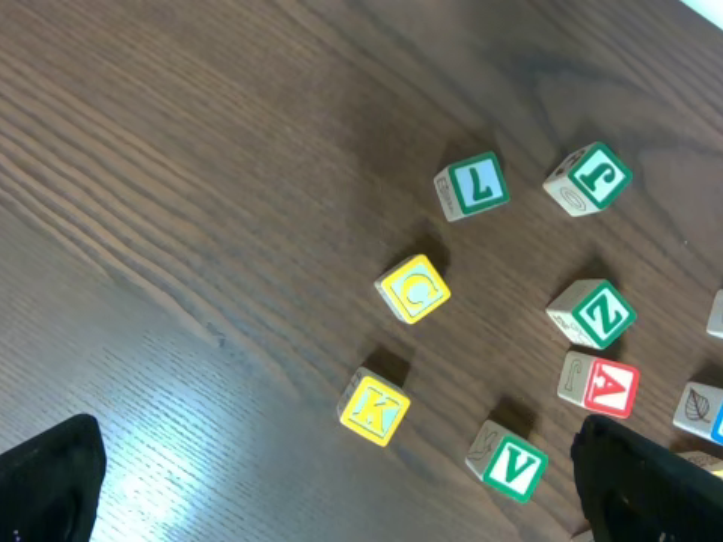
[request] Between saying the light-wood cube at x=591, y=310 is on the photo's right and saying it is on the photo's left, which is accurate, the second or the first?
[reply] the first
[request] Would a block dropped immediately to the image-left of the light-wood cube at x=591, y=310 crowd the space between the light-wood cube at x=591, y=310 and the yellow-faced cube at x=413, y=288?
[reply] yes
